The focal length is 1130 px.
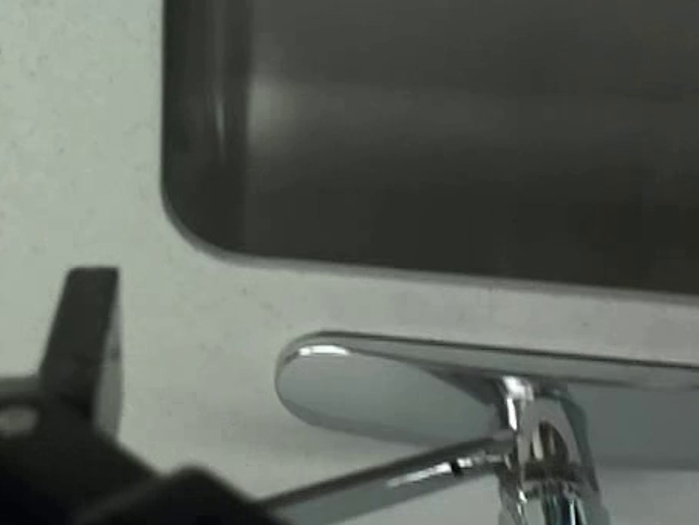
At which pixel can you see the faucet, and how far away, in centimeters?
(367,391), 58.2 centimeters

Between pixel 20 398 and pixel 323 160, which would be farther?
pixel 323 160

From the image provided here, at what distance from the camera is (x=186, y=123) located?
60.0 cm

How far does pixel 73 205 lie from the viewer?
52.6cm

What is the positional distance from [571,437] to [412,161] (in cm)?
19.3

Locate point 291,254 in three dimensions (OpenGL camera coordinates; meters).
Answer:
(-0.029, 0.004, -0.560)

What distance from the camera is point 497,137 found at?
671mm

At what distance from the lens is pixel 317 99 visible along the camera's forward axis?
661 millimetres

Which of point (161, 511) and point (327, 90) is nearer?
point (161, 511)

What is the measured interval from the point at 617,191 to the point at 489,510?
7.53 inches

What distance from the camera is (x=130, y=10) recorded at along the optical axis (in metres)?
0.47

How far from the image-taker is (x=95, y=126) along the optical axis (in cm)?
49.9

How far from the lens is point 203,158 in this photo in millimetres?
623

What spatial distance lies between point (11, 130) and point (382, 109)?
0.24 m

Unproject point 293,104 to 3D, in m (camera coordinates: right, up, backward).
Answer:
(-0.033, 0.093, -0.660)

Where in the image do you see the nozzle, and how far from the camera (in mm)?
[390,483], 561 mm

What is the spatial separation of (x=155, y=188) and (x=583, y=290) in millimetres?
208

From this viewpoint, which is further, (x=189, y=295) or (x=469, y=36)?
(x=469, y=36)

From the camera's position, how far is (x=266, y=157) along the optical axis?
2.168 ft
